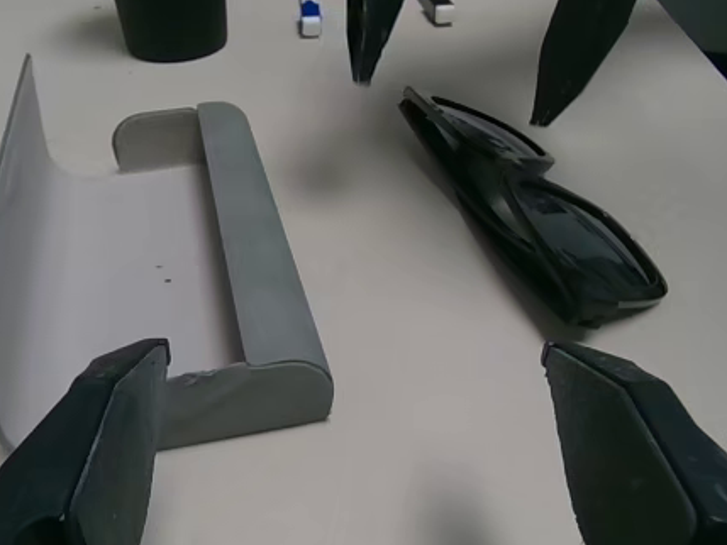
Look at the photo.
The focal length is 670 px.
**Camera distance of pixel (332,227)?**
About 24.7 centimeters

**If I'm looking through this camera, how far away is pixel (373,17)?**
About 20.8 centimeters

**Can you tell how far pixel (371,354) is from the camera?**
About 19.6 centimeters

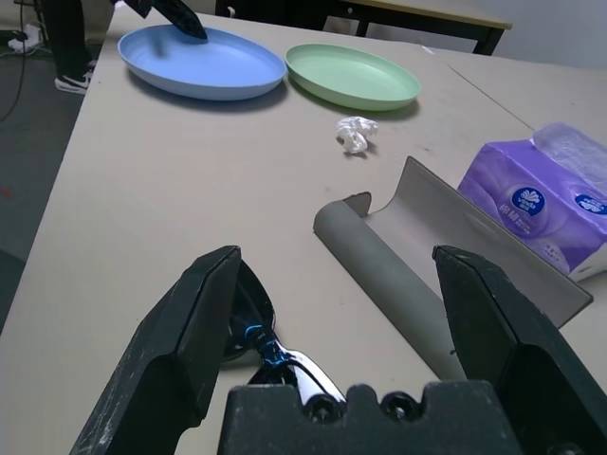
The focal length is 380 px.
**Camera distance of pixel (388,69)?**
About 56.3 centimeters

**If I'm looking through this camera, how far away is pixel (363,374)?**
About 20.2 centimeters

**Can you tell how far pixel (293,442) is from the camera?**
About 5.5 centimeters

